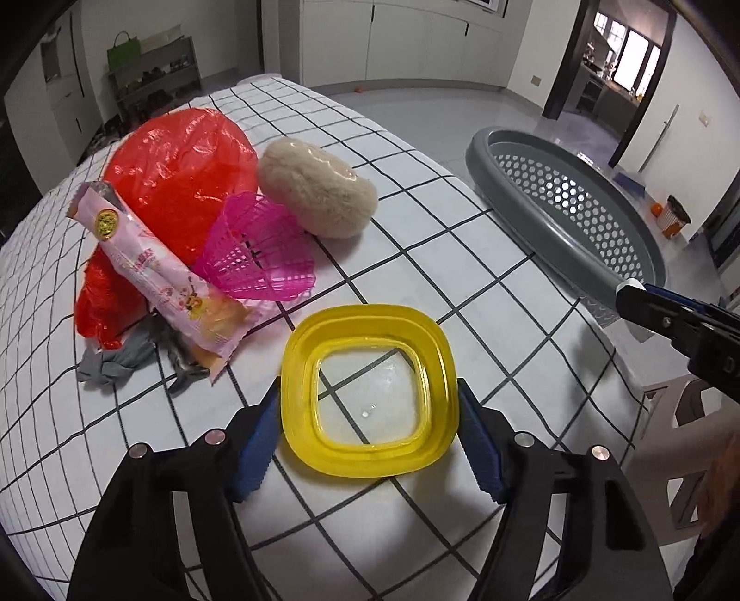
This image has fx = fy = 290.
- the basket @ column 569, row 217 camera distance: 0.326 metres.
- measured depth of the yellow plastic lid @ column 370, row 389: 0.126 metres.
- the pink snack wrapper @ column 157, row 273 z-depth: 0.095 metres.
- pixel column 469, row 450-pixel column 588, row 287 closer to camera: Pixel column 469, row 450.
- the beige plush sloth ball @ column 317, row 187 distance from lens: 0.123 metres.
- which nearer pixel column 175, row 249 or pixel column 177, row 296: Pixel column 177, row 296.
